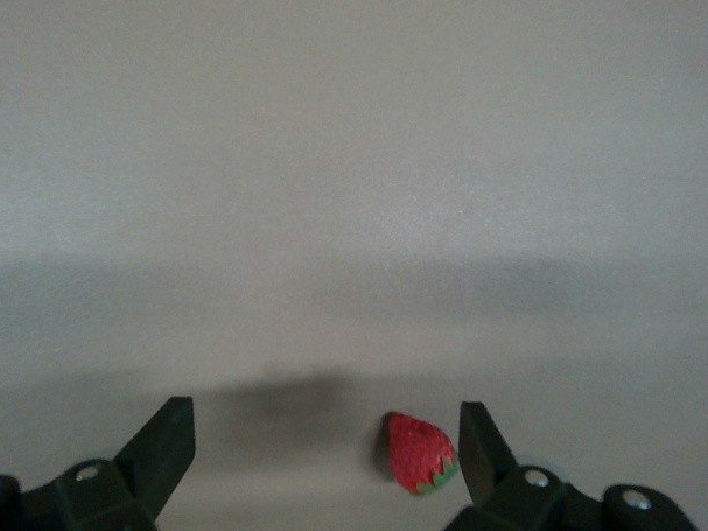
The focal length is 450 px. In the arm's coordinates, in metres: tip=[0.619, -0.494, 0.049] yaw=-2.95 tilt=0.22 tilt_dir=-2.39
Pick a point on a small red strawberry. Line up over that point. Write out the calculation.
Small red strawberry: at (423, 458)
Spot straight below the gripper: (314, 389)
Offset right in the image ~ 0.045 m
Offset up in the image ~ -0.026 m
Image right, in the arm's axes = (cos(yaw), sin(yaw)) = (cos(-2.95), sin(-2.95)) = (-0.982, -0.190)
Image up, in the arm's axes = (-sin(yaw), cos(yaw)) = (0.190, -0.982)
Move = offset right * image right + offset up * image up = 0.045 * (-0.982, -0.190) + (-0.026) * (0.190, -0.982) = (-0.049, 0.017) m
Target = tip + move = (0.619, -0.494) + (-0.049, 0.017) = (0.570, -0.477) m
Length of the move = sqrt((-0.049)**2 + 0.017**2) = 0.052 m
Lined up already (within 0.02 m)? 0.052 >= 0.02, so no
